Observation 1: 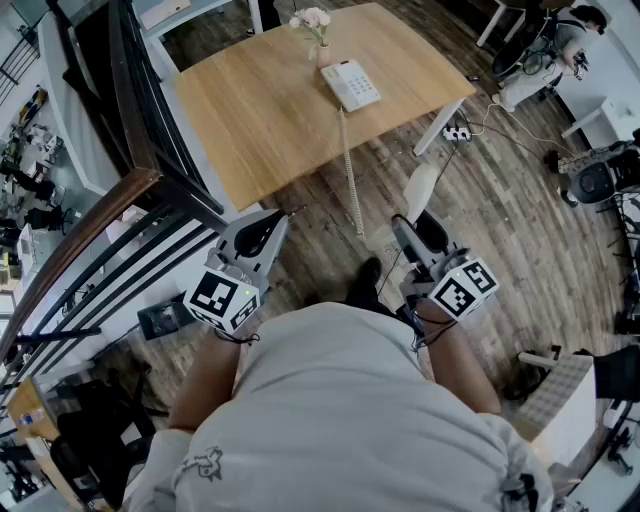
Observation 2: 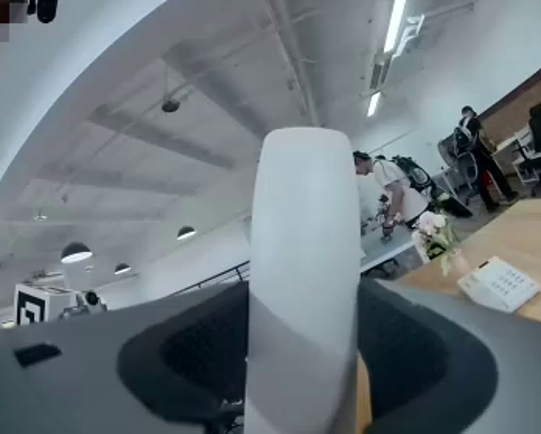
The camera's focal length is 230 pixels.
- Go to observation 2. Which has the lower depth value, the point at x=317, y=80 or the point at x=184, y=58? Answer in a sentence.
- The point at x=184, y=58 is closer to the camera.
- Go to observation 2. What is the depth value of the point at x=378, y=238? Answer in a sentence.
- It's roughly 215 cm from the lens.
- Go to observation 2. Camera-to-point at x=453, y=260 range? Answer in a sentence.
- The depth is 67 cm.
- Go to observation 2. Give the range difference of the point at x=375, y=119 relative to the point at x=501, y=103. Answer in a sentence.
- The point at x=375, y=119 is 340 cm farther back.
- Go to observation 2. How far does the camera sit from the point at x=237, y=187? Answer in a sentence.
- That's 666 cm.
